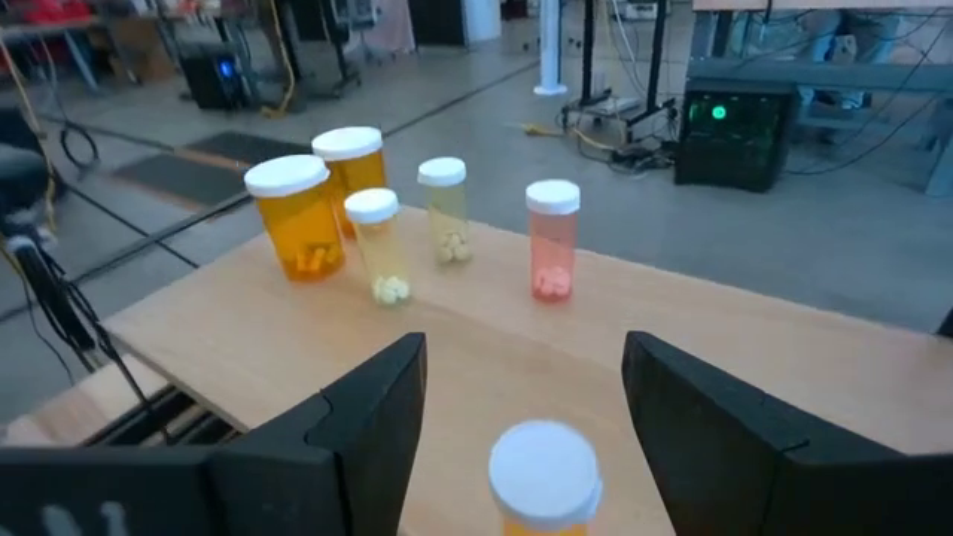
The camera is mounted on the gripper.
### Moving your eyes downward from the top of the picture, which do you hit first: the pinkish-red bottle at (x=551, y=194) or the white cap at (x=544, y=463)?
The pinkish-red bottle

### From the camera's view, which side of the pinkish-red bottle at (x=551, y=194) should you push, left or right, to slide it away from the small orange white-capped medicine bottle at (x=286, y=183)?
Left

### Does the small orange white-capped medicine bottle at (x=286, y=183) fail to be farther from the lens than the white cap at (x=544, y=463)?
No

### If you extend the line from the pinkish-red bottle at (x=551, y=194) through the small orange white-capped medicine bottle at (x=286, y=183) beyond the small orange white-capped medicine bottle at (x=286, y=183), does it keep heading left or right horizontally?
Left

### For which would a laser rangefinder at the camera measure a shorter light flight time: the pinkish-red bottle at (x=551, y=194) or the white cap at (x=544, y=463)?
The white cap

